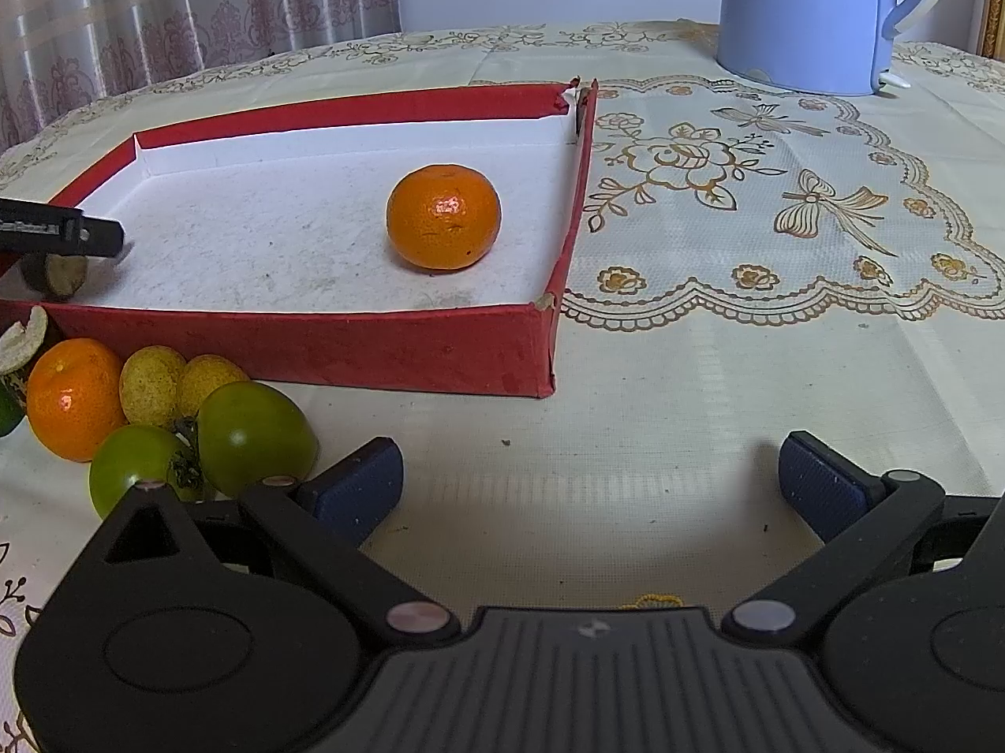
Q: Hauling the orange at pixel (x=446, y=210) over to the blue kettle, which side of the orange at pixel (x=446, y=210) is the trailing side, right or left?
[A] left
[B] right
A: A
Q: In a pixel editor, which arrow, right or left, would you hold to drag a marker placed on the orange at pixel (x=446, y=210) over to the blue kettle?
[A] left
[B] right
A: B
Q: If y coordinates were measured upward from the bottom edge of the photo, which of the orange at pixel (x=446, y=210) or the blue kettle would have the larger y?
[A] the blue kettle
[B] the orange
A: A
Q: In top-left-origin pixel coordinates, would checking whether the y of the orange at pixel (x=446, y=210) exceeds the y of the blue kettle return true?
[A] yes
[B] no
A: A
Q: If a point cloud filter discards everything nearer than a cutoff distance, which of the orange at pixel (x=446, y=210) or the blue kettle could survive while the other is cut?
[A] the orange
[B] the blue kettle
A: B
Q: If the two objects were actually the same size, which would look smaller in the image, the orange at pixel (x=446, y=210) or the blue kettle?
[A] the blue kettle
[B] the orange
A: A
